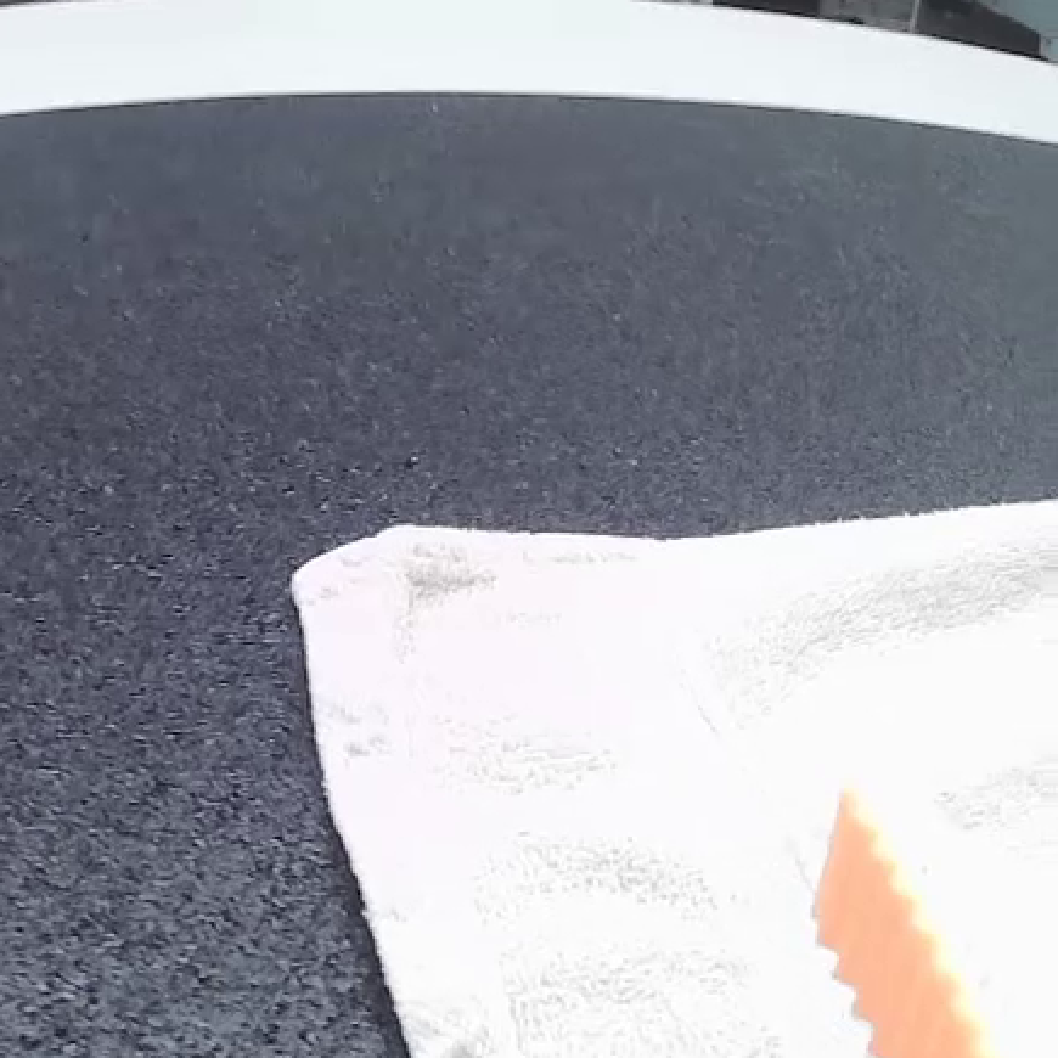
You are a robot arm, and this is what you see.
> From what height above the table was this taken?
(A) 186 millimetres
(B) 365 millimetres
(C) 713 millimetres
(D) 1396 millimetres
(A)
